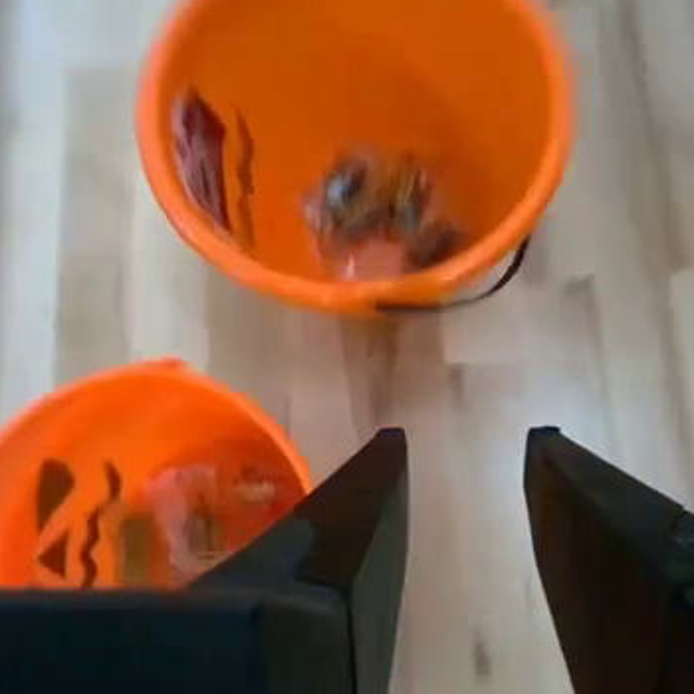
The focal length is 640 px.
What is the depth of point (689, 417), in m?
0.353
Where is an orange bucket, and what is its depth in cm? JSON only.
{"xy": [322, 68], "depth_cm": 32.5}
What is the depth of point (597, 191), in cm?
38.4
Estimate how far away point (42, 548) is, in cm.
28.1
